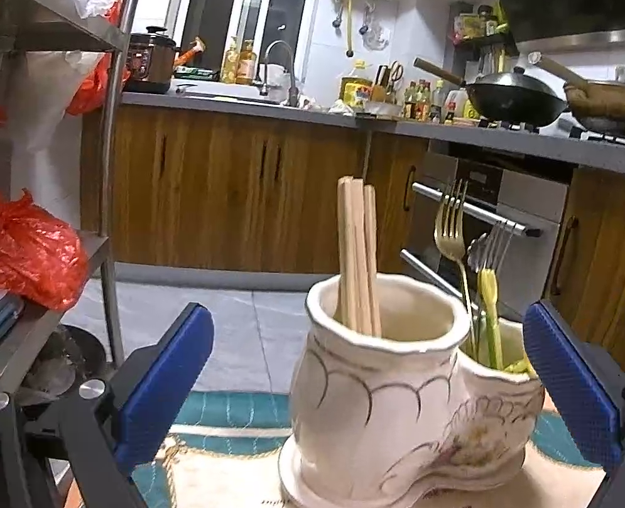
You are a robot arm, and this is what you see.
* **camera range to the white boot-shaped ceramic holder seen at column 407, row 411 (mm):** 169
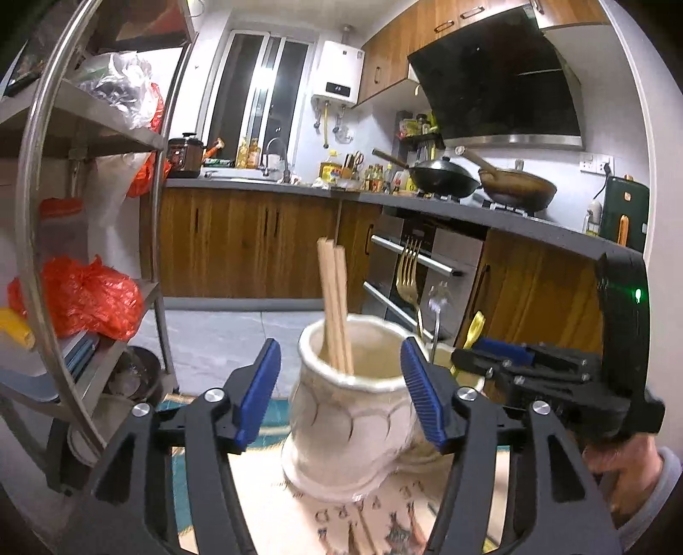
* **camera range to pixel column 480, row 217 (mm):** 594
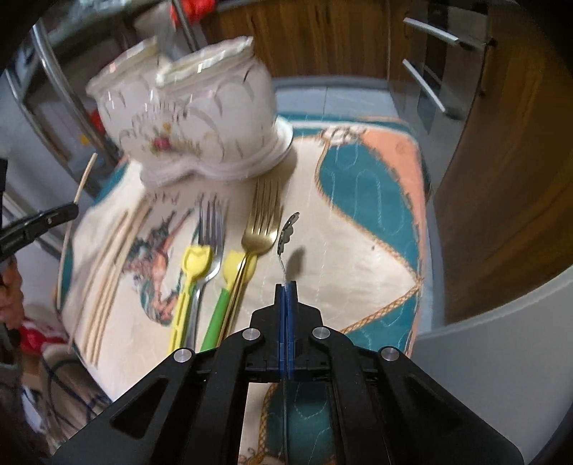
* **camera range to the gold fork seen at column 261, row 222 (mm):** 175
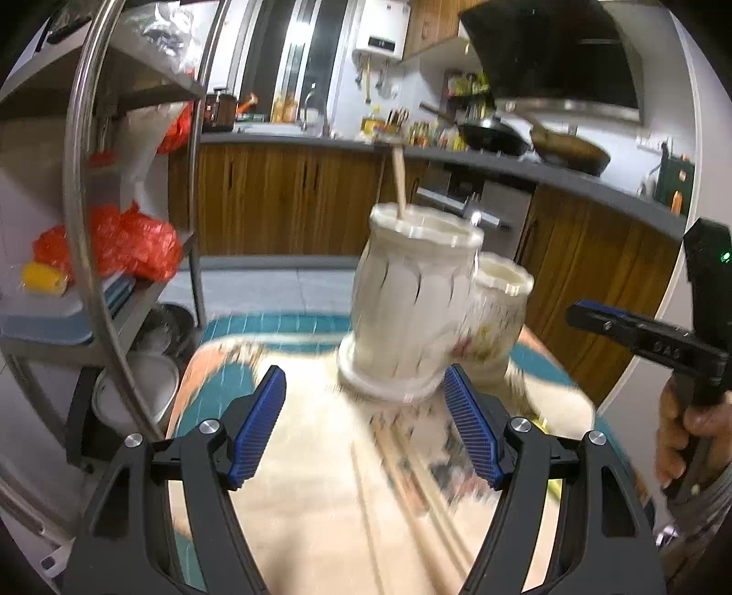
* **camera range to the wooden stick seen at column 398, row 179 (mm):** 217
